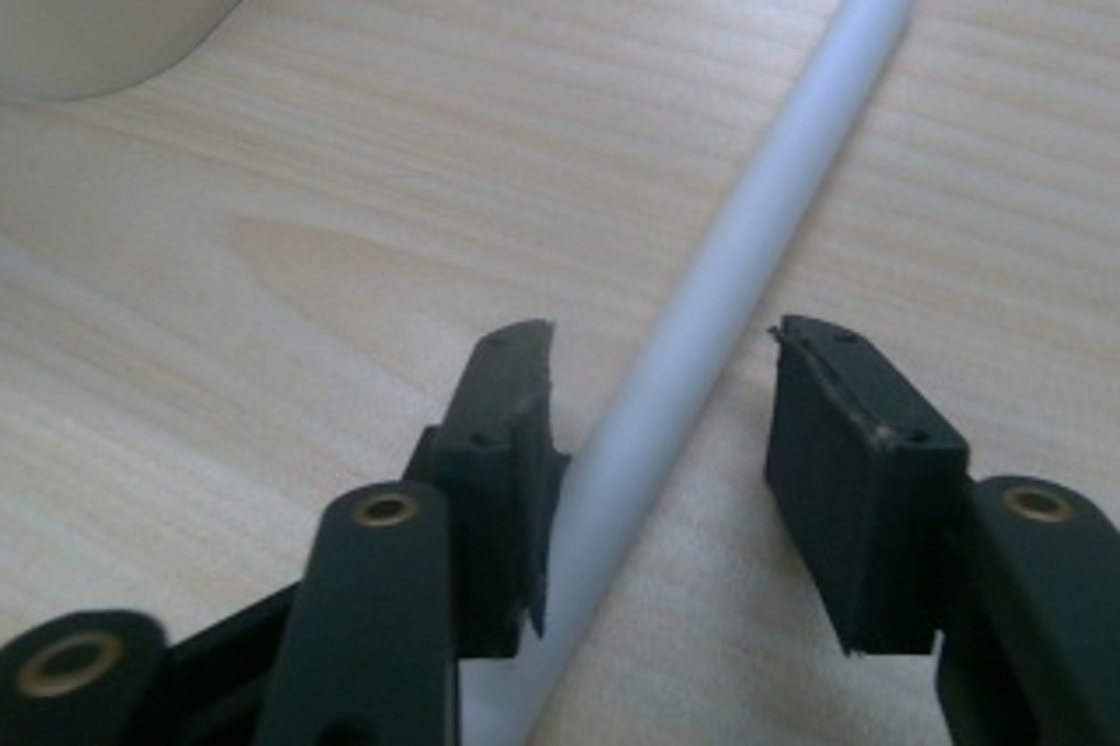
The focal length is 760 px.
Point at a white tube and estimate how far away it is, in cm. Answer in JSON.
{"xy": [729, 295], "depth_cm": 11.8}
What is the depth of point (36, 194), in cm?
13.6
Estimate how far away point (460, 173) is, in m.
0.136
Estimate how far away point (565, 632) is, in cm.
9.4
